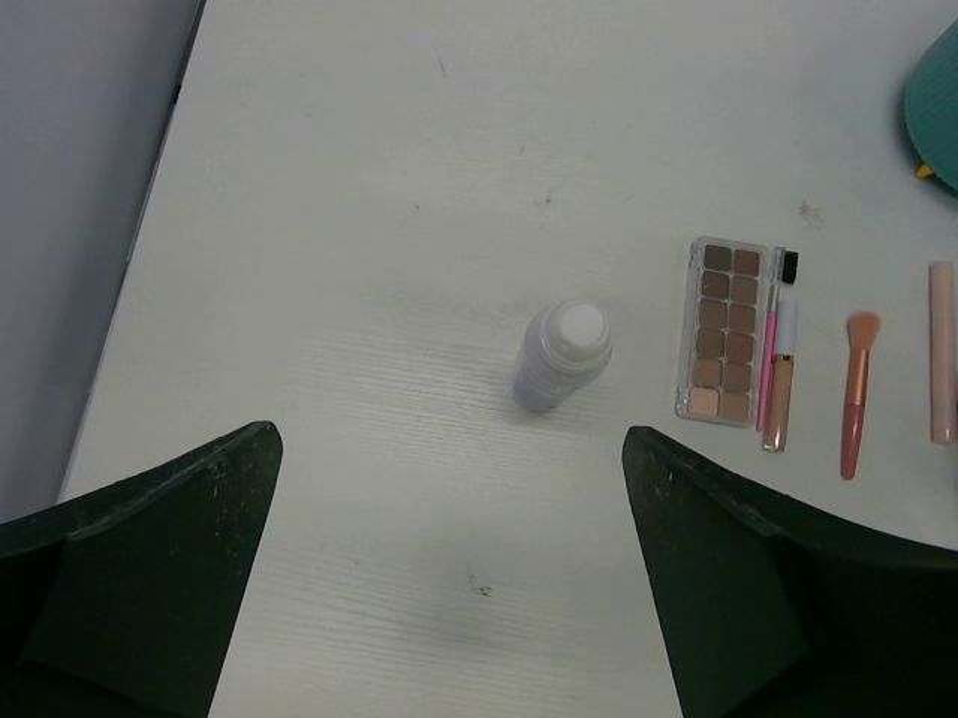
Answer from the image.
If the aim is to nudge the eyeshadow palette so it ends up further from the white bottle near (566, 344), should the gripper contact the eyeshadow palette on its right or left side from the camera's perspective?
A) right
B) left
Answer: B
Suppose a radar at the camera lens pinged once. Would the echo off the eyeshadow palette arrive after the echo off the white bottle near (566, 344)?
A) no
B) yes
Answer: B
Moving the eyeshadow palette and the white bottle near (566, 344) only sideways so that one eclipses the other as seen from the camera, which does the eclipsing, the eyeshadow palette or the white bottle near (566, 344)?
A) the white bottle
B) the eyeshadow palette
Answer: A
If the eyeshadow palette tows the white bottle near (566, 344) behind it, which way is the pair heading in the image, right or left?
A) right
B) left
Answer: A
